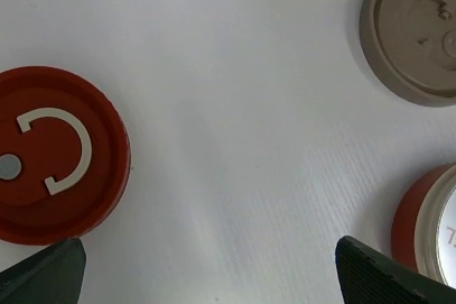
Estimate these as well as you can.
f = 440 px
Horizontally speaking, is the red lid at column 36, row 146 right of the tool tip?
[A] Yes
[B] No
[B] No
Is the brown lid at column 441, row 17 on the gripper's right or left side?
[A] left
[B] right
[B] right
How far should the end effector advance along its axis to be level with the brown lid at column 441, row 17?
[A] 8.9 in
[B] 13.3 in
[A] 8.9 in
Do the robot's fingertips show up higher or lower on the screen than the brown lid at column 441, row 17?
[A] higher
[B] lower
[B] lower
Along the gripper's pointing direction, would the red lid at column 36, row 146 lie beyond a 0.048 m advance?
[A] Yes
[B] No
[A] Yes
